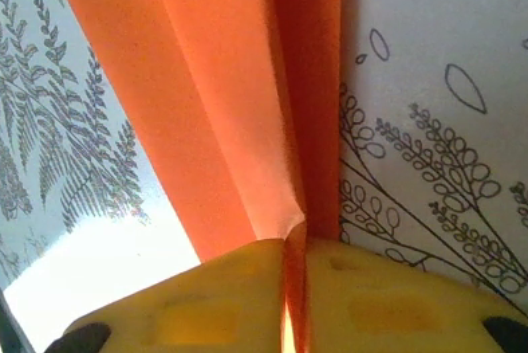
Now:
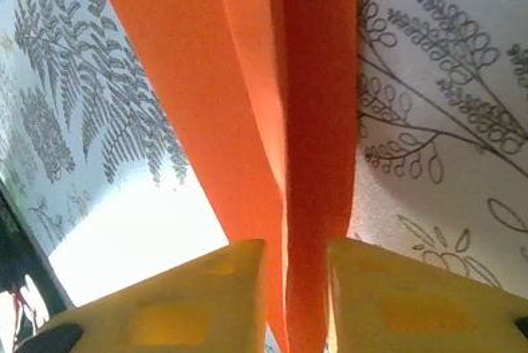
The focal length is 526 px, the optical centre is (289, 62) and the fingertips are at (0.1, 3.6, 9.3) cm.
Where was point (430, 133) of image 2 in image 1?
[420, 254]
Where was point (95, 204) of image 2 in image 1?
[53, 249]
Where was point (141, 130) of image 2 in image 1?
[103, 188]
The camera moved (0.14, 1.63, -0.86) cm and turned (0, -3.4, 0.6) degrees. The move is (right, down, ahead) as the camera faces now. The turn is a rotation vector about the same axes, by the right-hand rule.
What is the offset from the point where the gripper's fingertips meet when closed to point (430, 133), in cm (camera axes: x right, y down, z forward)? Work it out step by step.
Match in image 1: (420, 254)
Lens distortion: small
Without the rotation = (420, 254) rotated by (0, 3.4, -0.6) degrees = (456, 256)
Shift in y = 256 - 133 = 123 px
Pixels from centre = 256 - 62 = 194 px
Depth = (focal length × move down - pixels from centre × move ahead) / shift = (526 × 1.63 - 194 × (-0.86)) / 123 = (857.38 - (-166.84)) / 123 = 1024.22 / 123 = 8.3 cm
Right of the camera = (x - centre x) × depth / focal length = (430 - 289) × 8.3 / 526 = 2.2 cm
Down from the camera = (y - centre y) × depth / focal length = (133 - 62) × 8.3 / 526 = 1.1 cm
Offset = (right, down, depth) - fingertips = (2.2, 1.1, 8.3) - (0.1, 3.6, 9.3) = (2.1, -2.5, -1.0) cm
Between the fingers? no
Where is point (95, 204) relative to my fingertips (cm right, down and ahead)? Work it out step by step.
Match in image 1: (53, 249)
Lens distortion: small
Without the rotation = (53, 249) rotated by (0, 3.4, -0.6) degrees = (91, 247)
Shift in y = 247 - 204 = 43 px
Pixels from centre = 247 - 62 = 185 px
Depth = (focal length × move down - pixels from centre × move ahead) / shift = (526 × 1.63 - 185 × (-0.86)) / 43 = (857.38 - (-159.1)) / 43 = 1016.48 / 43 = 23.6 cm
Right of the camera = (x - centre x) × depth / focal length = (95 - 289) × 23.6 / 526 = -8.7 cm
Down from the camera = (y - centre y) × depth / focal length = (204 - 62) × 23.6 / 526 = 6.4 cm
Offset = (right, down, depth) - fingertips = (-8.7, 6.4, 23.6) - (0.1, 3.6, 9.3) = (-8.8, 2.8, 14.3) cm
Between the fingers? no
